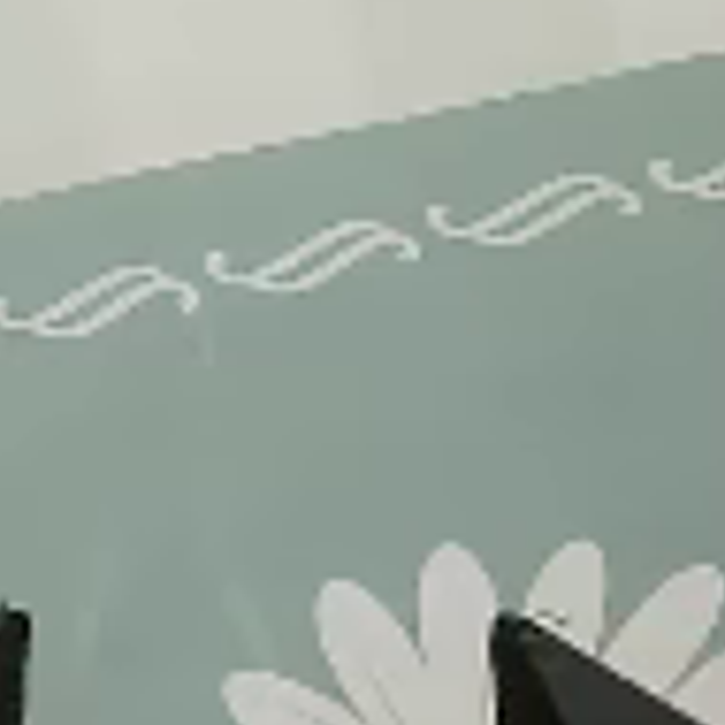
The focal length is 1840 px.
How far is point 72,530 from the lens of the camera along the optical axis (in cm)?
29.3

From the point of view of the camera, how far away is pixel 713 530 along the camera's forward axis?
0.303m

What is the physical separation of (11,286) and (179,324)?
2.6cm

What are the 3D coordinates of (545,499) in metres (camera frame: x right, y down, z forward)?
(0.030, 0.022, 0.298)

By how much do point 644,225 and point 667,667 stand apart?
7.7 centimetres

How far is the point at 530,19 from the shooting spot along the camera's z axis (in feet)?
0.896

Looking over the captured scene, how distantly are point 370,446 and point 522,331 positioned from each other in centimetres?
3.0

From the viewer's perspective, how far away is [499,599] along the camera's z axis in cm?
30.3

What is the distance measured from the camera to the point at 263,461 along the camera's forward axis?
292 mm

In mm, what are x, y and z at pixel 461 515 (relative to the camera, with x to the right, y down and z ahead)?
(16, 25, 298)

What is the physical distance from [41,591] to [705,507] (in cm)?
10.9

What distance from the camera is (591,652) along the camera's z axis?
0.307 m

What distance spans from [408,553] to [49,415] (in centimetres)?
6.2

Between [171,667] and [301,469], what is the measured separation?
4.1cm

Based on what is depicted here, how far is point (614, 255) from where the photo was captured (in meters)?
0.286

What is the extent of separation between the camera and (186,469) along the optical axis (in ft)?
0.955

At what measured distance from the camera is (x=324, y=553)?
0.977ft

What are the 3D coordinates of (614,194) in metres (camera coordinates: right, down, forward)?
(0.038, -0.026, 0.283)
